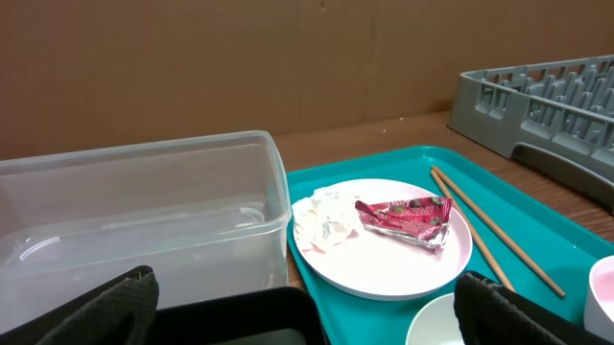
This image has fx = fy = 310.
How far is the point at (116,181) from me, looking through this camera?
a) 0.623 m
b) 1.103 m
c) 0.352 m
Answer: c
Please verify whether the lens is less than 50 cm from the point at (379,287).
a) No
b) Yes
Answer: b
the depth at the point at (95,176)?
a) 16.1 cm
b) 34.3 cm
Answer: b
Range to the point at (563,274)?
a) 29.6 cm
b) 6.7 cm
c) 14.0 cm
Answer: a
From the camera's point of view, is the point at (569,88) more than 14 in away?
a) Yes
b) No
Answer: a
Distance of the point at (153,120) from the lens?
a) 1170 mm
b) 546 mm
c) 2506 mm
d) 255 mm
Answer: b
